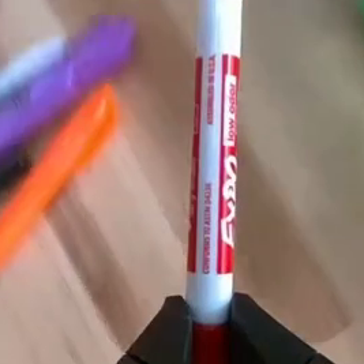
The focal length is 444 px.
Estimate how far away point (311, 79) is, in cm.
18.1
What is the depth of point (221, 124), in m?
0.096
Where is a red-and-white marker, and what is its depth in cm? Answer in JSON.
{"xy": [211, 157], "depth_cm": 9.6}
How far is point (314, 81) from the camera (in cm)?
18.1
